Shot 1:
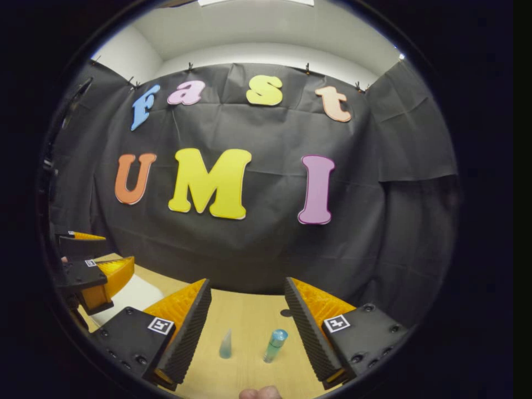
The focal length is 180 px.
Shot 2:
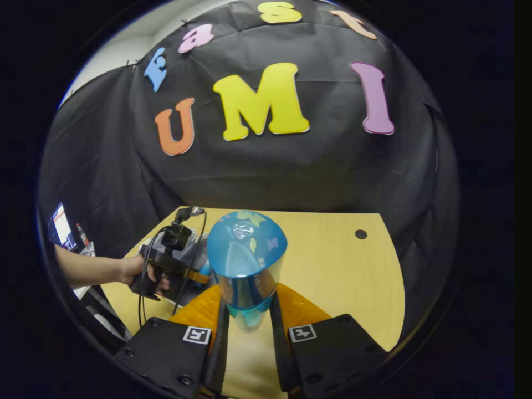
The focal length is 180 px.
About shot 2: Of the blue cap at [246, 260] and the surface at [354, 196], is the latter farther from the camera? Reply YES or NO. YES
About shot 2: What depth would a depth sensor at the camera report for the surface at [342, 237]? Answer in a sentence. Along the camera's viewing axis, the surface at [342, 237] is 604 millimeters out.
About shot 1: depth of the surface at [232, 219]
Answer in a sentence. The image puts the surface at [232, 219] at a depth of 734 millimeters.
